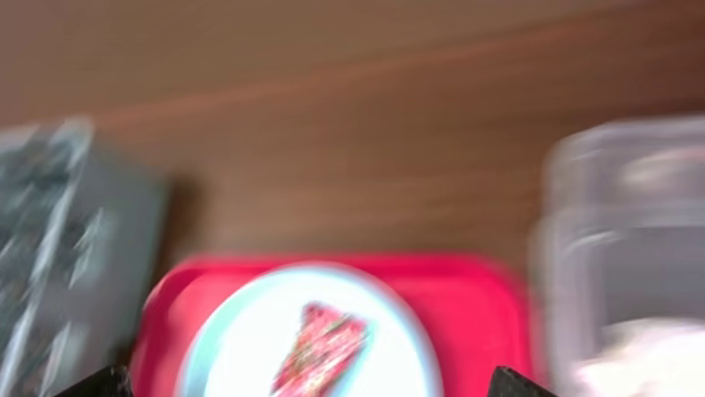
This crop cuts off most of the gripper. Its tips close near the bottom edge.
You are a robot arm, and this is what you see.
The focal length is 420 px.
What distance along the pointing axis separates the jaws from the red tray at <469, 305>?
Answer: 17.2 centimetres
Estimate the left/right move needed to align the gripper with the red tray at <469, 305>.
Answer: 11.0 centimetres to the right
